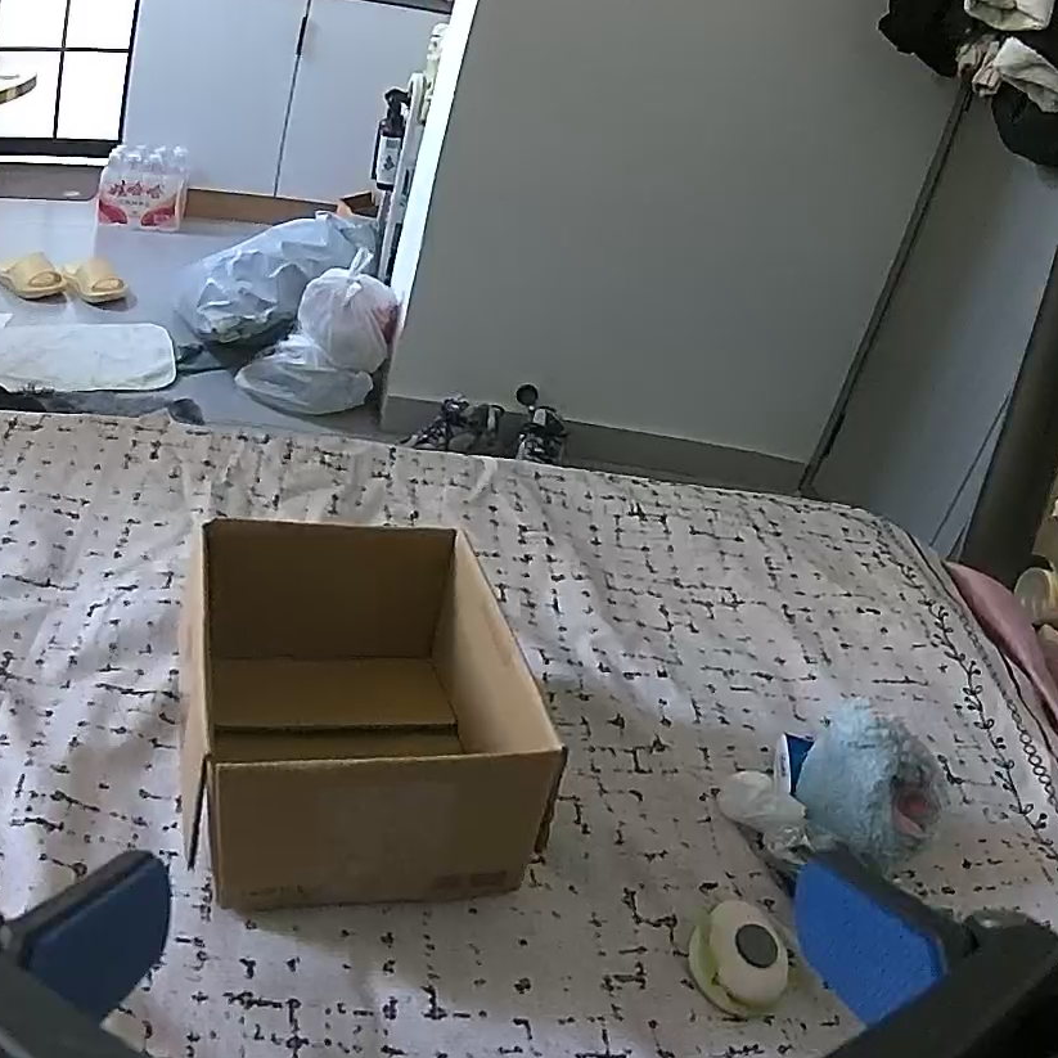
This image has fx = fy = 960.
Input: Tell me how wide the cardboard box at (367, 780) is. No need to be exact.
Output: 16 cm
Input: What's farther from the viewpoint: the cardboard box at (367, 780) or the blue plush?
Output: The blue plush
